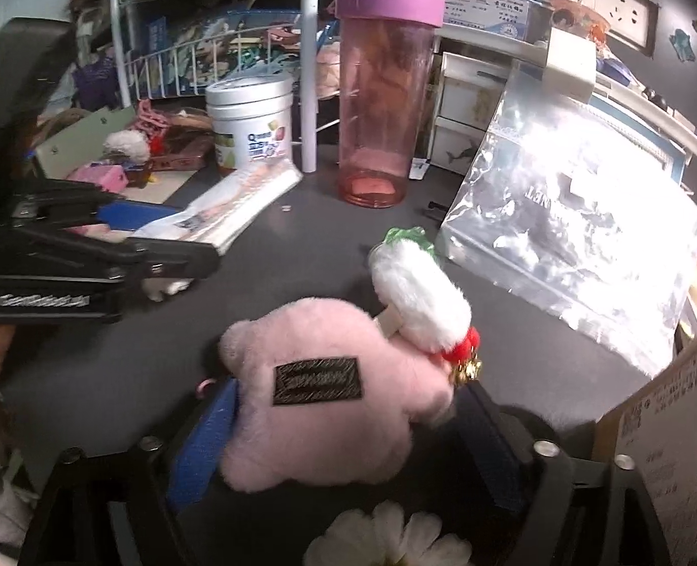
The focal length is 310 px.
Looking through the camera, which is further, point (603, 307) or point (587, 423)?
point (603, 307)

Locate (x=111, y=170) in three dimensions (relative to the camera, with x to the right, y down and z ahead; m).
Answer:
(-0.233, -0.116, 0.229)

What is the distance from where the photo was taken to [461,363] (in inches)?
4.81

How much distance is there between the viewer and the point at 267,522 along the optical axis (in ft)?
0.303

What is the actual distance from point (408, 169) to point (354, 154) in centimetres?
4.4

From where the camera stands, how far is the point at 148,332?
0.490ft

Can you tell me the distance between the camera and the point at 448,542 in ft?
0.248

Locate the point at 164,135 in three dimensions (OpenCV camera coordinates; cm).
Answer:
(-22.3, -18.4, 30.4)

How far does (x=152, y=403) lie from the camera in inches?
4.78

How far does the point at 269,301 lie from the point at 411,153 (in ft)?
0.495

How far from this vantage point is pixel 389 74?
164mm

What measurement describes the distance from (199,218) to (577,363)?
24.2 cm

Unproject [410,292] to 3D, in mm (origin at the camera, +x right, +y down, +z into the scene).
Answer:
(23, 4, 114)

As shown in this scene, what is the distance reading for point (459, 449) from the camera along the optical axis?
11.6 cm

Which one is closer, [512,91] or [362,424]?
[362,424]

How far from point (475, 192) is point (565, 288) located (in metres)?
0.092

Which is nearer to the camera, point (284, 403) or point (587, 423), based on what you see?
point (284, 403)

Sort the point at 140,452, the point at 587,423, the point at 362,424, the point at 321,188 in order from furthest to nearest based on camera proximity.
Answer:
1. the point at 321,188
2. the point at 587,423
3. the point at 362,424
4. the point at 140,452

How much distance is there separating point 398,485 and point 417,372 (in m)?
0.050

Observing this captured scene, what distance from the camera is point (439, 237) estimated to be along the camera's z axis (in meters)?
0.202

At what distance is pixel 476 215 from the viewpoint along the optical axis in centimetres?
19.7

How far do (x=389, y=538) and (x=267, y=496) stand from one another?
5.2 cm

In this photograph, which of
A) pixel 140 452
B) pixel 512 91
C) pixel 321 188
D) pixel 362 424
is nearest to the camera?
pixel 140 452
